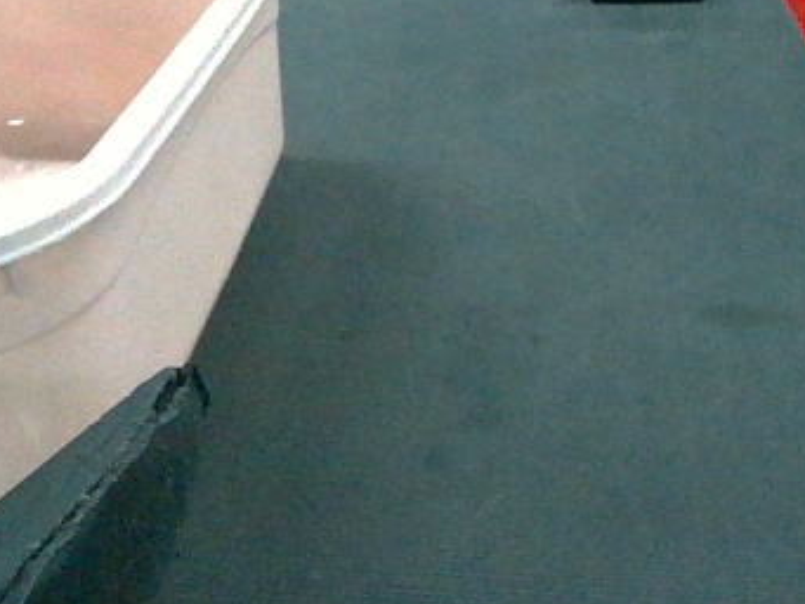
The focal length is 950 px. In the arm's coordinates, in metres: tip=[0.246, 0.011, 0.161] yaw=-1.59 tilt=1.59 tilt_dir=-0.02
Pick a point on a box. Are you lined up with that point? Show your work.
Box: pixel (79, 197)
Where the gripper would land, going straight down: below the image
Error right in the image ~ -0.125 m
Error up in the image ~ 0.143 m
Image right, in the arm's axes = (cos(yaw), sin(yaw)) = (cos(-1.59), sin(-1.59)) = (-0.019, -1.000)
Image up, in the arm's axes = (-sin(yaw), cos(yaw)) = (1.000, -0.019)
Move = error right * image right + error up * image up = -0.125 * (-0.019, -1.000) + 0.143 * (1.000, -0.019) = (0.145, 0.122) m
Goal = tip + move = (0.246, 0.011) + (0.145, 0.122) = (0.391, 0.133) m
Length of the move = sqrt(0.145**2 + 0.122**2) = 0.189 m
Lined up (within 0.02 m)? 0.189 >= 0.02, so no
